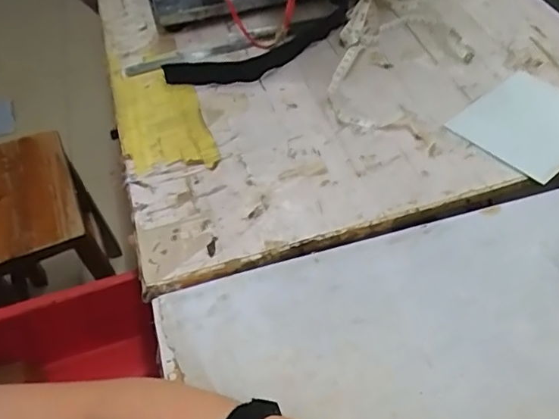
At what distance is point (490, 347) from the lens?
0.40 metres

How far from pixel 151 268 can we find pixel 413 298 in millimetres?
236

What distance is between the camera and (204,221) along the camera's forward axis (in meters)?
0.51

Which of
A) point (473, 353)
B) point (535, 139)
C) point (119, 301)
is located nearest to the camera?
point (473, 353)

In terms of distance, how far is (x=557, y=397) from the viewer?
0.38 meters

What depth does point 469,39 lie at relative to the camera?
66.7 centimetres

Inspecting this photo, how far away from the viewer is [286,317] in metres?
0.42

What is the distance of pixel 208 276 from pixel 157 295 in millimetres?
47

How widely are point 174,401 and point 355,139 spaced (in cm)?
34.9

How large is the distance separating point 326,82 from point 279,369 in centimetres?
35.3

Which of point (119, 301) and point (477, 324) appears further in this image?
point (119, 301)

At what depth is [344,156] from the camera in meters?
0.55

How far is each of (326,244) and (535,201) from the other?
0.692ft

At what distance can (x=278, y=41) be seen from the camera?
67.1 cm

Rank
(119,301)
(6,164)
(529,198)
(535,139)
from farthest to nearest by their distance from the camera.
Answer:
(6,164) → (119,301) → (535,139) → (529,198)

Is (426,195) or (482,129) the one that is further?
(482,129)

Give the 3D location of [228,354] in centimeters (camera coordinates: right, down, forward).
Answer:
(-4.1, 11.6, 41.0)

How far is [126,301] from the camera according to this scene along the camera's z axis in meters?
0.71

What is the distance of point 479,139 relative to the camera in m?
0.56

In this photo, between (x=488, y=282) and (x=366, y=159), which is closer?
(x=488, y=282)

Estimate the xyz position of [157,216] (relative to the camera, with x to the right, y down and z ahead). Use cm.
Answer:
(-12.1, 0.7, 51.9)

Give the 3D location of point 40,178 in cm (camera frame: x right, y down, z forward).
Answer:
(-46.4, -6.0, 103.4)

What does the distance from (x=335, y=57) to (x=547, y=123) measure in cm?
26.4
